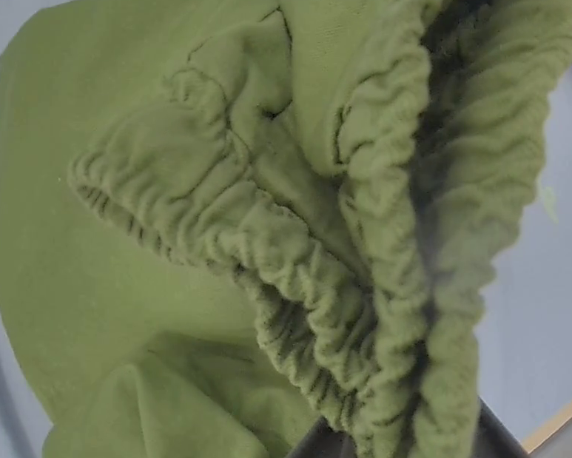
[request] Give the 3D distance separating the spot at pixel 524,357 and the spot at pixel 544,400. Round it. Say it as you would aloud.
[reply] Six centimetres.
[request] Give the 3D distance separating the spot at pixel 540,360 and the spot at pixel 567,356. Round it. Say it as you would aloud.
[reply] Five centimetres.
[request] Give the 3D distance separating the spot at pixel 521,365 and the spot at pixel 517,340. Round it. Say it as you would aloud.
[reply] Three centimetres.
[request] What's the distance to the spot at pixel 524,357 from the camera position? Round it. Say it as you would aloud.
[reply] Thirty centimetres.
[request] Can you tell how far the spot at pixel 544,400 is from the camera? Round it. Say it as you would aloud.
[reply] Thirty-one centimetres.
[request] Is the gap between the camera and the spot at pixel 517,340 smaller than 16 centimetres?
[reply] No.
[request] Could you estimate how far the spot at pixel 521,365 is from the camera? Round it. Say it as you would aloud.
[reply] Thirty centimetres.
